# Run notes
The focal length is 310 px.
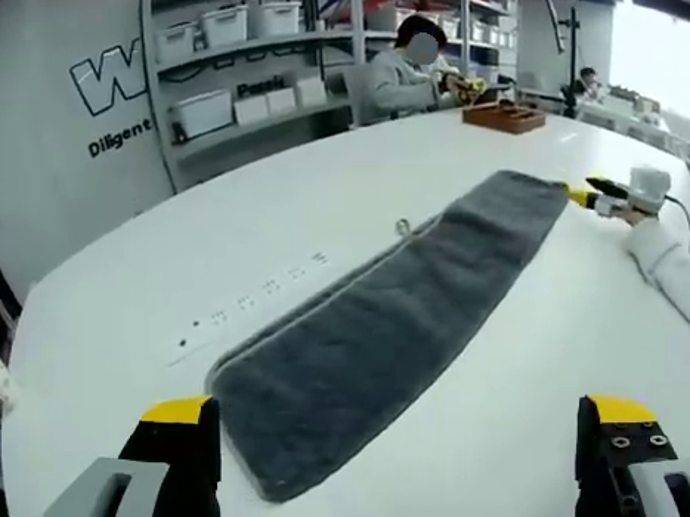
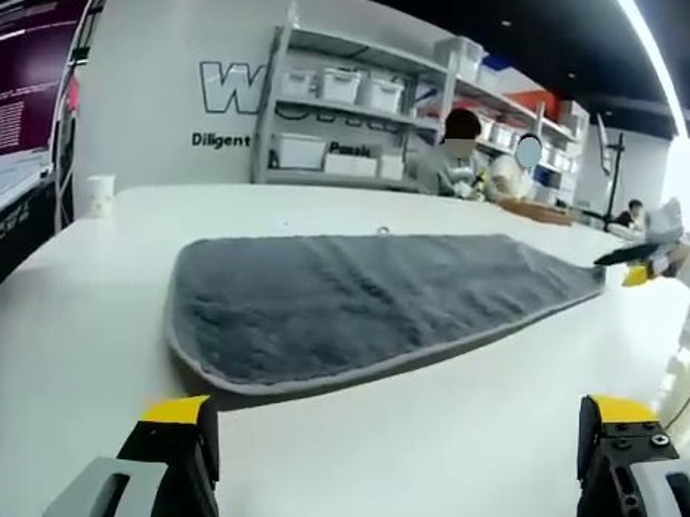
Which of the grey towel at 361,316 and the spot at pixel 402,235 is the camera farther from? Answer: the spot at pixel 402,235
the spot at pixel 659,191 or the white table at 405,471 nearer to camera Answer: the white table at 405,471
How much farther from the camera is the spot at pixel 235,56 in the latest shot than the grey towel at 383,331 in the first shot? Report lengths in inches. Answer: 73.0 in
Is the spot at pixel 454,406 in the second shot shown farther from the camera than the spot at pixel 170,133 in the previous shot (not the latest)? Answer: no
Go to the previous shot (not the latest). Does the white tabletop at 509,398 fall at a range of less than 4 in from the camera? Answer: no
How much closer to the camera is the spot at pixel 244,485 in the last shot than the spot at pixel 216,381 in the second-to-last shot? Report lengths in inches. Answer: 6.8 in
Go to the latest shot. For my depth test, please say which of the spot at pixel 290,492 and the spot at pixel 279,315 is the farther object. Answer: the spot at pixel 279,315
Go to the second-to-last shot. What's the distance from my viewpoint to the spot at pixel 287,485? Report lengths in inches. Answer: 7.9 in
